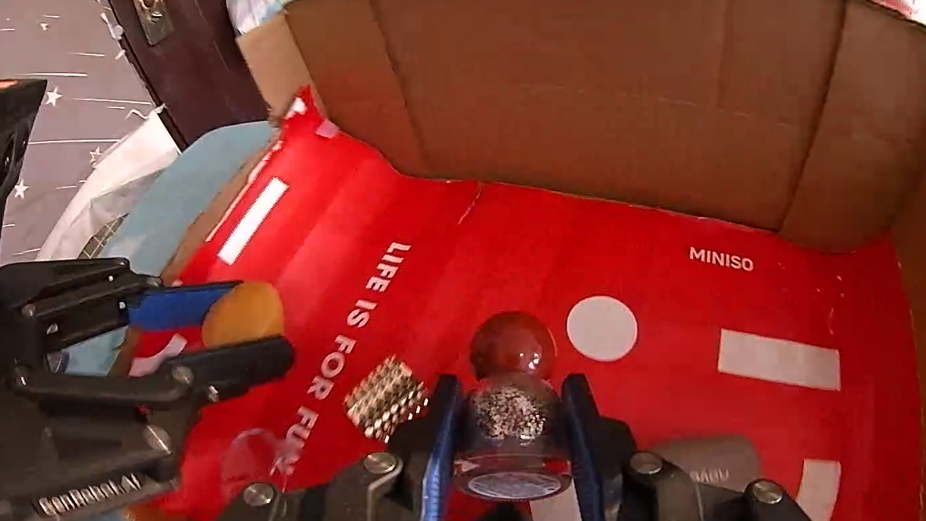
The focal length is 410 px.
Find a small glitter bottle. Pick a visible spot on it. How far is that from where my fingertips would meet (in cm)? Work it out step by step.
Where the fingertips would meet: pixel (513, 395), depth ~ 12.9 cm
Small glitter bottle: pixel (510, 454), depth ~ 9.1 cm
Ahead = object depth - fingertip depth = 9.1 - 12.9 = -3.8 cm
Right of the fingertips ~ -0.1 cm
Down from the fingertips ~ 0.4 cm
Straight-line distance = sqrt(ahead**2 + right**2 + down**2) = sqrt((-3.8)**2 + (-0.1)**2 + 0.4**2) = 3.8 cm
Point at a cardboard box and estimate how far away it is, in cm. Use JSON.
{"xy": [730, 90], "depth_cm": 14.4}
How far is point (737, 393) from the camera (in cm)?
15.5
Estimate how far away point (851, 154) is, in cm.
13.4
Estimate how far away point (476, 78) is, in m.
0.19
